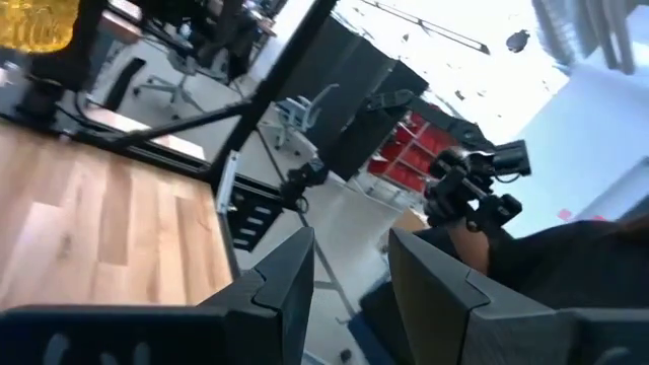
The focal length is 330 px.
[INFO] the surface at [373, 209] distance to camera (feet): 15
[INFO] range to the surface at [378, 61] (feet): 13
[INFO] distance from camera to the surface at [289, 151] (feet): 13
[INFO] the surface at [634, 149] depth estimate (feet): 12
[INFO] the surface at [318, 62] z-depth (feet): 13
[INFO] measured distance the surface at [373, 209] to the surface at [378, 61] (feet): 6
[INFO] the surface at [474, 27] distance to camera (feet): 14
[INFO] sensor-to-surface at [551, 91] distance (feet): 14
